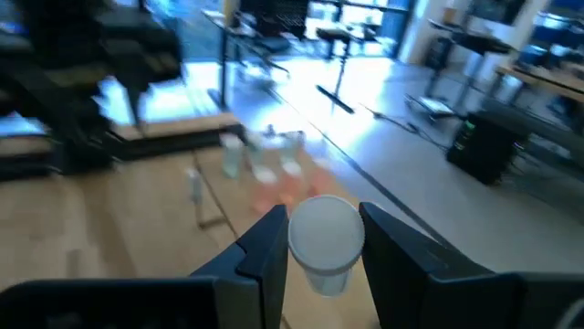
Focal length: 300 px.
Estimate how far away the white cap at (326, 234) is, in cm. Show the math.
Actual size: about 2.6 cm
Endpoints: (326, 196), (326, 275)
Size in pixels = 275 - 196 = 79 px
Depth = focal length * actual size / size in pixels = 300 * 2.6 / 79 = 9.9 cm
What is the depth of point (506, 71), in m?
2.429
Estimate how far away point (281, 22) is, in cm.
236.3
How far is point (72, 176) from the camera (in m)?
0.608
